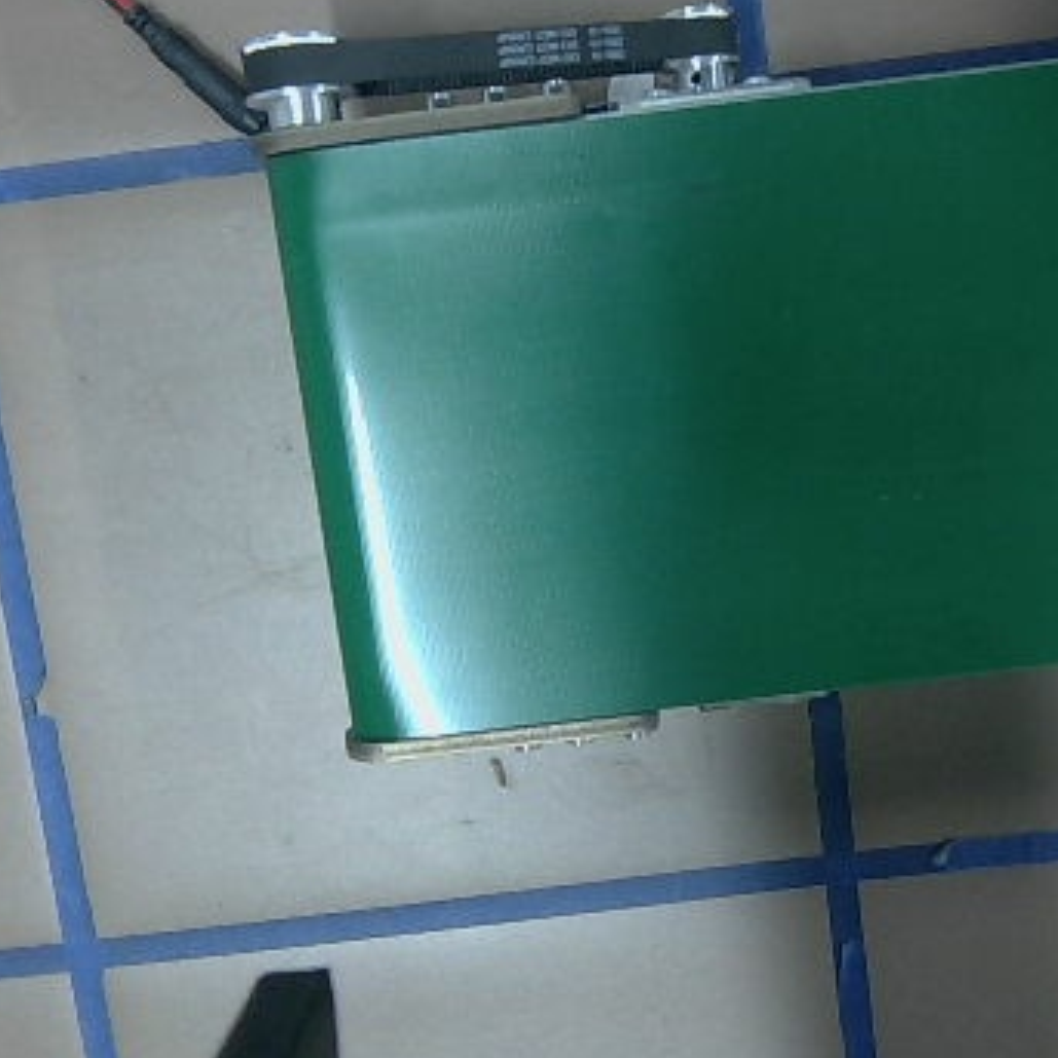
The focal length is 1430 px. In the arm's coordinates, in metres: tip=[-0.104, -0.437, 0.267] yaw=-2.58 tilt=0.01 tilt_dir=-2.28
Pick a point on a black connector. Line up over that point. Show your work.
Black connector: pixel (205, 75)
Spot straight below the gripper: (696, 621)
Gap right in the image ≈ -0.135 m
Gap up in the image ≈ 0.148 m
Image right, in the arm's axes = (cos(yaw), sin(yaw)) = (cos(-2.58), sin(-2.58)) = (-0.846, -0.533)
Image up, in the arm's axes = (-sin(yaw), cos(yaw)) = (0.533, -0.846)
Move = gap right × image right + gap up × image up = -0.135 × (-0.846, -0.533) + 0.148 × (0.533, -0.846) = (0.193, -0.053) m
New position = tip + move = (-0.104, -0.437) + (0.193, -0.053) = (0.089, -0.490) m
Distance to move = √(0.193² + (-0.053)²) = 0.200 m
Lined up to begin with (within 0.02 m)? 0.200 ≥ 0.02, so no
